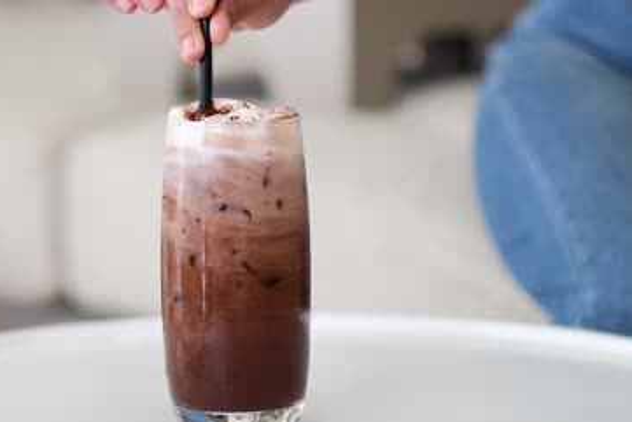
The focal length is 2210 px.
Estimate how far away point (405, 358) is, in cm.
114.8
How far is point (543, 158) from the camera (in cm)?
150.9
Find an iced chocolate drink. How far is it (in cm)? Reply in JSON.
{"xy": [235, 268], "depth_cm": 99.1}
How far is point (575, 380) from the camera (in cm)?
110.1
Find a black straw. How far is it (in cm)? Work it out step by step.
Location: (207, 70)
Opposite edges: (203, 112), (207, 18)
Apparent size = sqrt((207 - 203)**2 + (112 - 18)**2) = 94 px
Real size ~ 4.3 cm
Depth = focal length * real size / apparent size = 2210 * 4.3 / 94 = 101.1 cm
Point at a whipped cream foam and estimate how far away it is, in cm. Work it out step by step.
Location: (231, 112)
Opposite edges: (168, 114), (298, 112)
Apparent size = sqrt((298 - 168)**2 + (114 - 112)**2) = 130 px
Real size ~ 5.9 cm
Depth = focal length * real size / apparent size = 2210 * 5.9 / 130 = 100.3 cm
